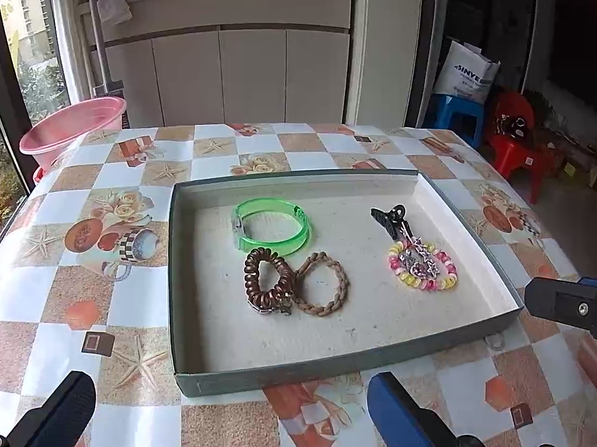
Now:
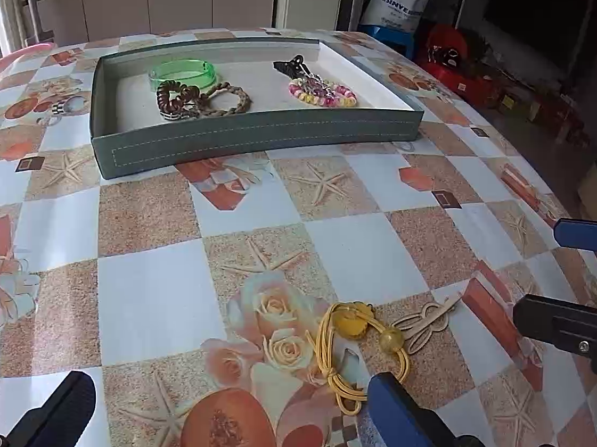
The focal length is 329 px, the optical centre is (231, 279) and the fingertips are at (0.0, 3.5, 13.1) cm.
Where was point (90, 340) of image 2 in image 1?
out of view
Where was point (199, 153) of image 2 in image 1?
[291, 378]
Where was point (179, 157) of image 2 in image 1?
[268, 382]
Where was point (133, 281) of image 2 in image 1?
out of view
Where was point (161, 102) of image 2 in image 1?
[250, 289]
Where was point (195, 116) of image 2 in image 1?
[287, 312]
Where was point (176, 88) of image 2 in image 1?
[266, 257]
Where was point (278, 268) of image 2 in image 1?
out of view
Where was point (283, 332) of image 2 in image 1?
out of view
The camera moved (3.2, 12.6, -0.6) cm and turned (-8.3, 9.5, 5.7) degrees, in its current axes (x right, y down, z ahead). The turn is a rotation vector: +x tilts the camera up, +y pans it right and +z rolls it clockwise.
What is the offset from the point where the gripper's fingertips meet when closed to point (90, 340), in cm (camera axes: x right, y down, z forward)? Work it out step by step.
Match in image 1: out of view, so can't triangulate
Depth by eye ≈ 15.3 cm
Right of the camera ≈ -7.1 cm
Down from the camera ≈ 3.1 cm
Offset = (right, down, depth) - fingertips = (-7.1, 3.1, 15.3) - (0.0, 3.5, 13.1) = (-7.1, -0.4, 2.2) cm
Is that point where the fingertips would close? no
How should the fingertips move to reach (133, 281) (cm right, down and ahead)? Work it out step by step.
Match in image 1: out of view, so can't triangulate
Depth by eye ≈ 17.4 cm
Right of the camera = (x - centre x) · depth / focal length = (133 - 231) · 17.4 / 329 = -5.2 cm
Down from the camera = (y - centre y) · depth / focal length = (281 - 279) · 17.4 / 329 = 0.1 cm
Offset = (right, down, depth) - fingertips = (-5.2, 0.1, 17.4) - (0.0, 3.5, 13.1) = (-5.2, -3.4, 4.3) cm
Is that point where the fingertips would close? no
